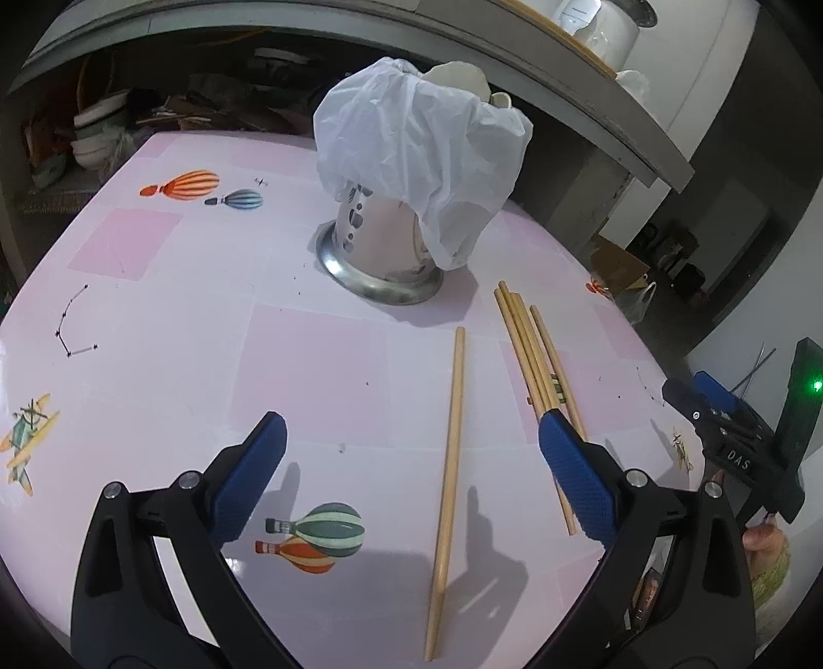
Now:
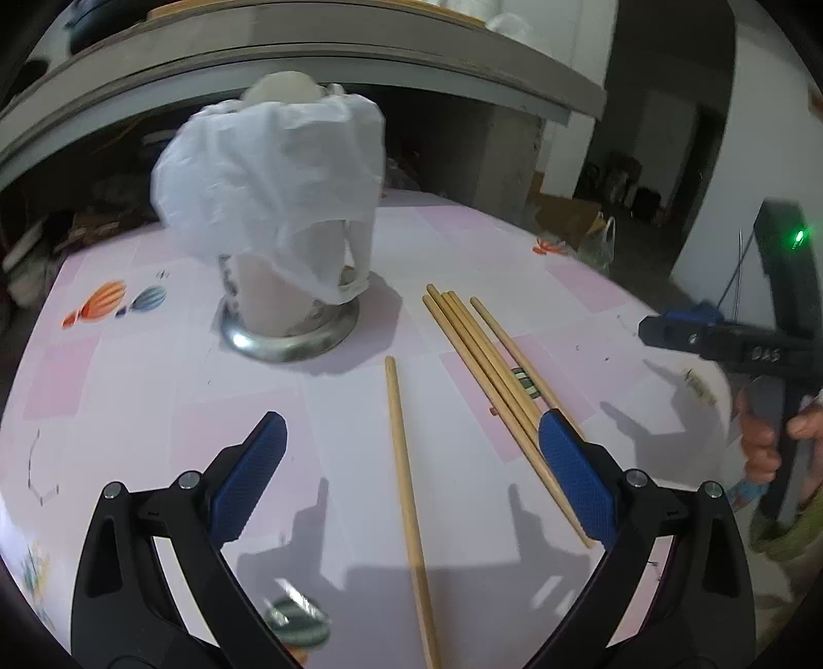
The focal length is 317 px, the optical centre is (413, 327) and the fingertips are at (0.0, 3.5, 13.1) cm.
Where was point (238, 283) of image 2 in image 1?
[363, 219]
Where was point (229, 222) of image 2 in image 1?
[396, 169]
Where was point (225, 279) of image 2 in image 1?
[353, 211]
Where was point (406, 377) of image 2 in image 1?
[470, 349]
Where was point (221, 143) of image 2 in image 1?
[414, 102]
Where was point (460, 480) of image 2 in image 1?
[494, 445]
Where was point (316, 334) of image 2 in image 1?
[404, 286]
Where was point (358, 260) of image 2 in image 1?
[467, 241]
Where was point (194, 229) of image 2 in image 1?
[358, 160]
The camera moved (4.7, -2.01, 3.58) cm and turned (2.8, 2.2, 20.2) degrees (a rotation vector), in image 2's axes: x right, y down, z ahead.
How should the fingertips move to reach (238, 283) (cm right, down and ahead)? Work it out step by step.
In image 1: (363, 219)
Lens distortion: too large to triangulate
Depth by eye ≈ 17.9 cm
Right of the camera ≈ -11.2 cm
Down from the camera ≈ -2.8 cm
Offset = (right, down, depth) - fingertips = (-11.2, -2.8, 17.9) - (0.0, 3.5, 13.1) = (-11.2, -6.3, 4.8) cm
Would the fingertips close on that exact spot? no
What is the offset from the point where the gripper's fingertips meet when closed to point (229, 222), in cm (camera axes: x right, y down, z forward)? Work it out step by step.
In image 1: (396, 169)
Lens distortion: too large to triangulate
Depth by eye ≈ 13.2 cm
Right of the camera ≈ -9.2 cm
Down from the camera ≈ -5.2 cm
Offset = (right, down, depth) - fingertips = (-9.2, -5.2, 13.2) - (0.0, 3.5, 13.1) = (-9.2, -8.7, 0.1) cm
Would the fingertips close on that exact spot? no
